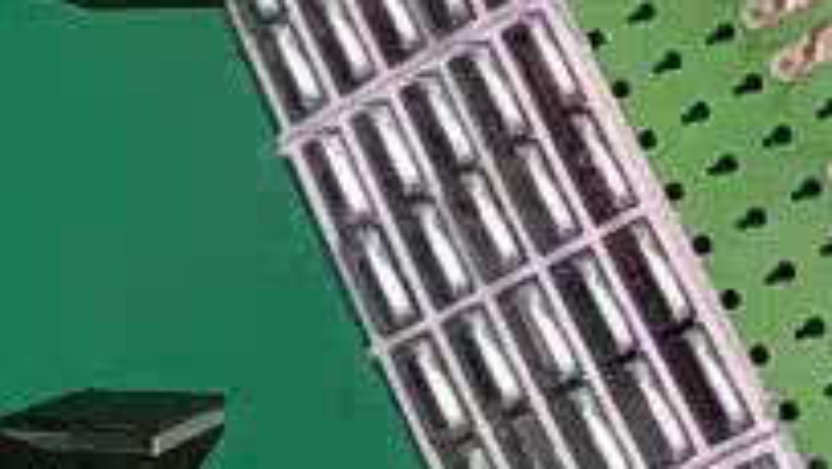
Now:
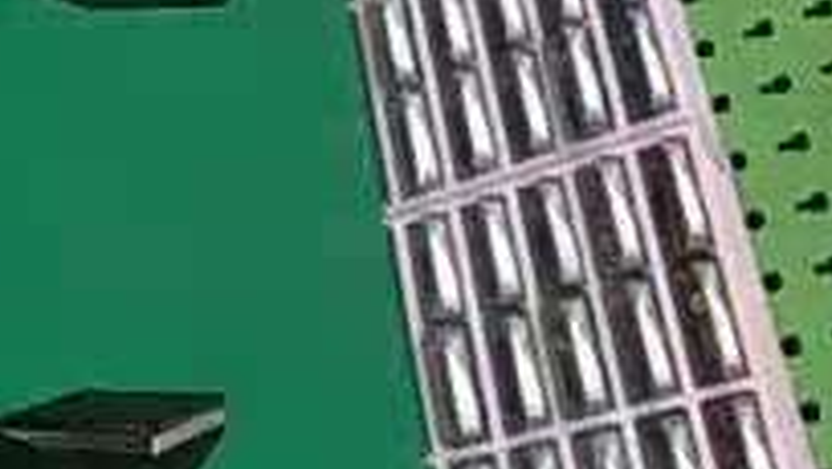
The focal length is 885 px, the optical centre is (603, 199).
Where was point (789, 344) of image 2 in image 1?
[672, 190]
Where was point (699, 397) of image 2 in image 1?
[600, 234]
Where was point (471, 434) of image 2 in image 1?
[404, 318]
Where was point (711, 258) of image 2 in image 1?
[586, 111]
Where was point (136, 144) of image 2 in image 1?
[33, 89]
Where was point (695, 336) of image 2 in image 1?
[585, 184]
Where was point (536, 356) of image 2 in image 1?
[449, 235]
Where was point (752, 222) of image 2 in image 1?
[618, 90]
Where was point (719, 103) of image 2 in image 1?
out of view
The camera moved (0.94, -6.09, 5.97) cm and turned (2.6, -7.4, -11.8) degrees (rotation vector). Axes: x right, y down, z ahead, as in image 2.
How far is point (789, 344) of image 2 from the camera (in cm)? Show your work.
Match in image 1: (672, 190)
Lens distortion: small
Corrected for the turn = (672, 190) rotated by (-2.6, 7.4, 11.8) degrees = (784, 257)
Shift in y = 257 - 344 = -87 px
Pixels from centre = 257 - 199 = 58 px
Depth = (focal length × move down - pixels from centre × move ahead) / shift = (885 × (-6.09) - 58 × 5.97) / (-87) = (-5389.65 - 346.26) / (-87) = -5735.91 / (-87) = 65.9 cm
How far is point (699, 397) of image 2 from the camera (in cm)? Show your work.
Match in image 1: (600, 234)
Lens distortion: small
Corrected for the turn = (600, 234) rotated by (-2.6, 7.4, 11.8) degrees = (703, 285)
Shift in y = 285 - 397 = -112 px
Pixels from centre = 285 - 199 = 86 px
Depth = (focal length × move down - pixels from centre × move ahead) / shift = (885 × (-6.09) - 86 × 5.97) / (-112) = (-5389.65 - 513.42) / (-112) = -5903.07 / (-112) = 52.7 cm
